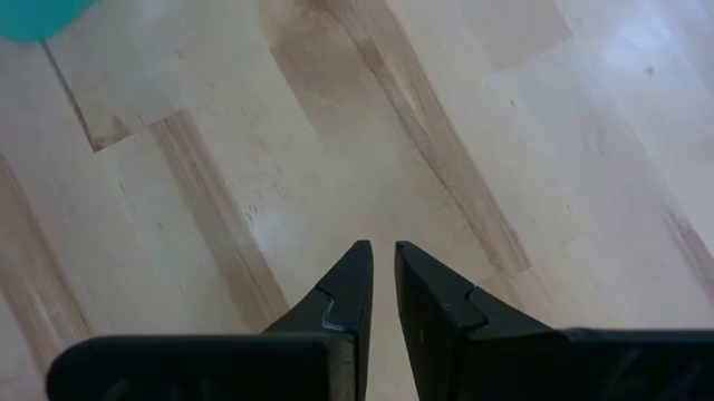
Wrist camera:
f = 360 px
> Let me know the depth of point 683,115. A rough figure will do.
0.17 metres
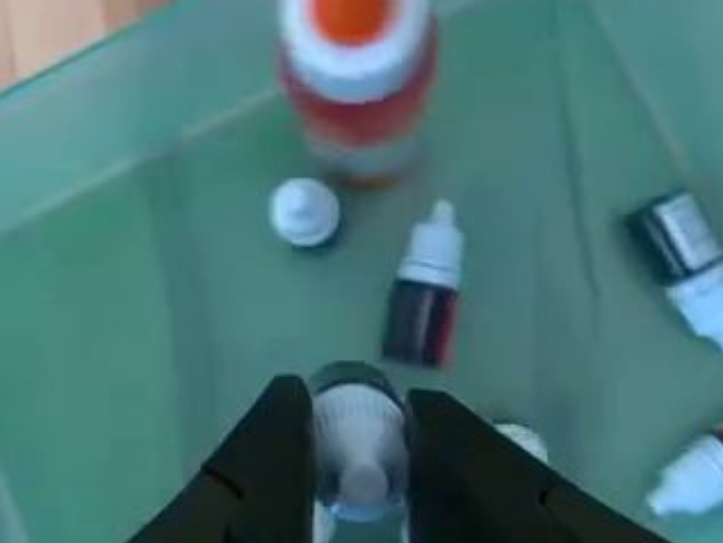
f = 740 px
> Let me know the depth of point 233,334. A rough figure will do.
0.23 metres
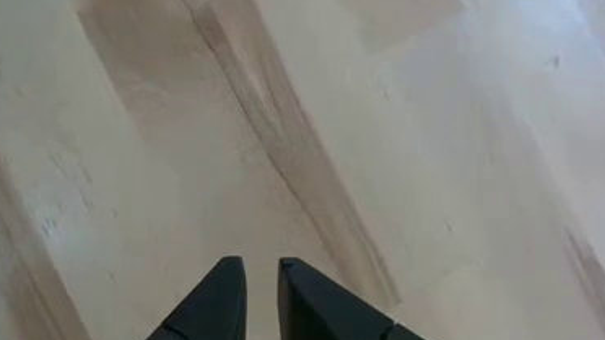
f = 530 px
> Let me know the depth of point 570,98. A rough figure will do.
0.22 metres
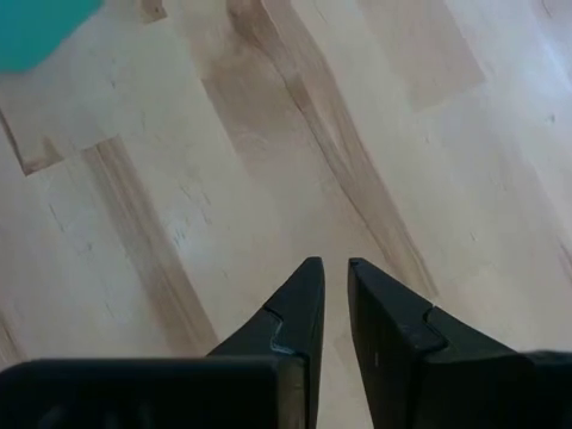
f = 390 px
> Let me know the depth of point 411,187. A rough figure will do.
0.19 metres
